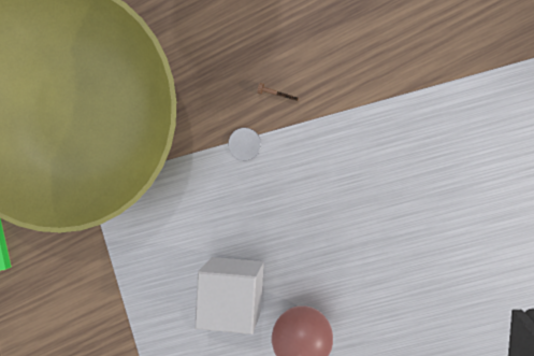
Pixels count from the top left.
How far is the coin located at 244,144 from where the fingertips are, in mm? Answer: about 224mm
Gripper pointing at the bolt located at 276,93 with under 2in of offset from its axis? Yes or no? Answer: yes
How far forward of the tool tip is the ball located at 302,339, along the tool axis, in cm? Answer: about 16.5cm
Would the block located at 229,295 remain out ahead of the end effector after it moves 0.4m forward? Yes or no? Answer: no
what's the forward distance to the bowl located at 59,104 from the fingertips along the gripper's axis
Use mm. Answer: about 234mm
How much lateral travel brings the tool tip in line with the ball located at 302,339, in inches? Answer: 0.5in right
